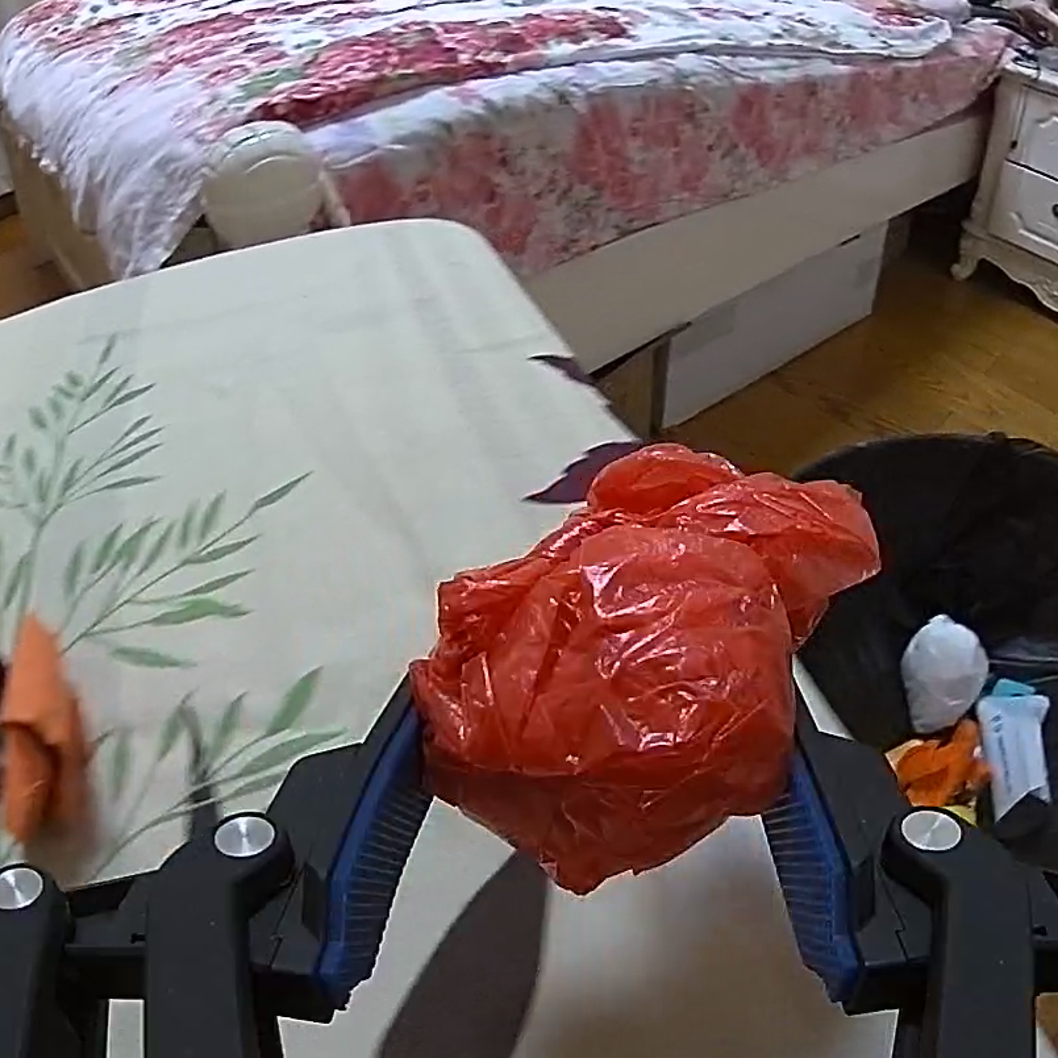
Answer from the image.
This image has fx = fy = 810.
Operator: Which side border of the image, left or right, has more space between it and the white wad?
Robot: Left
Operator: Scanning this image left to right, as in English, would you reach the white wad before or after the centre?
Robot: After
